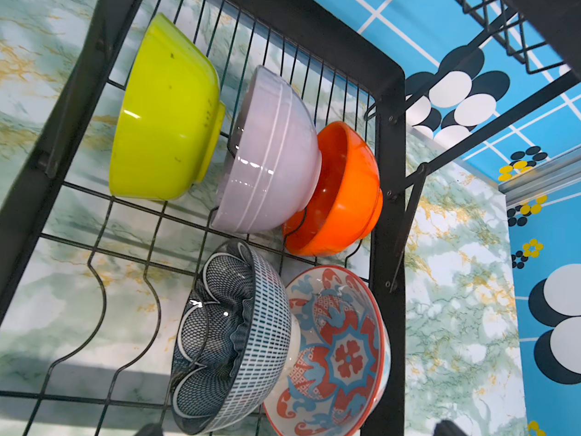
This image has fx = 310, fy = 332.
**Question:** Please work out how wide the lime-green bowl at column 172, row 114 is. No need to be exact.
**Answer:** Just about 6cm.

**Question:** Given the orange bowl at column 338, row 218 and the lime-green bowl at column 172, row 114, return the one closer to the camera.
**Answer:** The lime-green bowl is in front.

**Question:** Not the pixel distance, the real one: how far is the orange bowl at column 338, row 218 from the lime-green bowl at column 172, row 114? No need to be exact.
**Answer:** I get 13cm.

